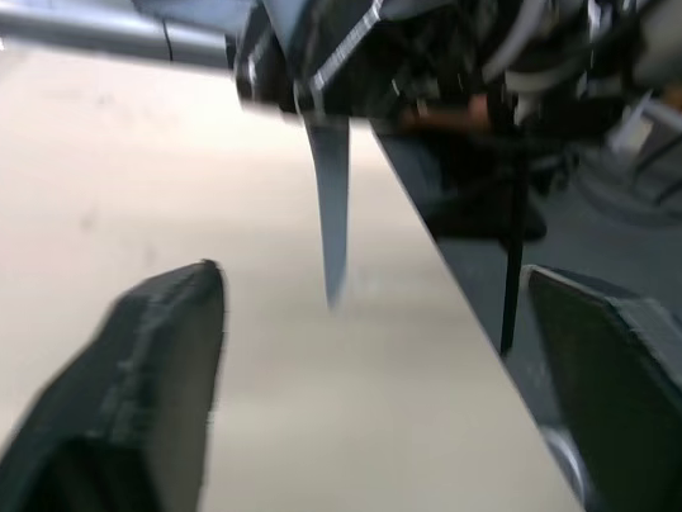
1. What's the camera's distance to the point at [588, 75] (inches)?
approximately 12.3 in
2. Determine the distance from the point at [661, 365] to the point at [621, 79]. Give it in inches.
approximately 11.8 in
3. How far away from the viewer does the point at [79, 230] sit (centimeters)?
approximately 34.7 cm
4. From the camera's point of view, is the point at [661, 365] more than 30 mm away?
yes
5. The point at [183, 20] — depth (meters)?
approximately 0.824 m
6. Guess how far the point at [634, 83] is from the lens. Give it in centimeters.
approximately 30.0 cm
